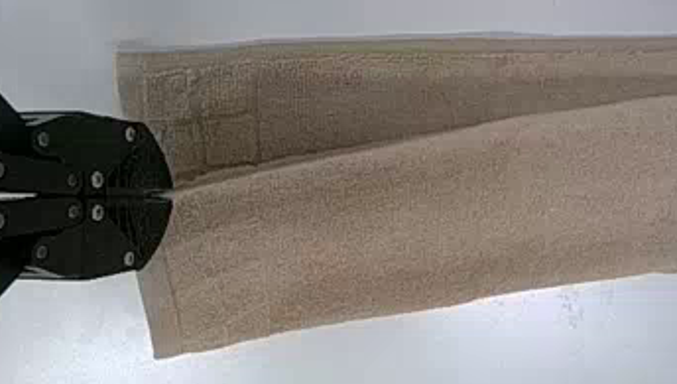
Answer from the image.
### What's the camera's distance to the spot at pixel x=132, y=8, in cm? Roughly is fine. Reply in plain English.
The camera sees the spot at pixel x=132, y=8 at a depth of 20 centimetres.

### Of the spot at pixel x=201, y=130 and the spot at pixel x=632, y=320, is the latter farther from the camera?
Yes

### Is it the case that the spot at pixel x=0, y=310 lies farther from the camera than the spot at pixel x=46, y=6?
Yes

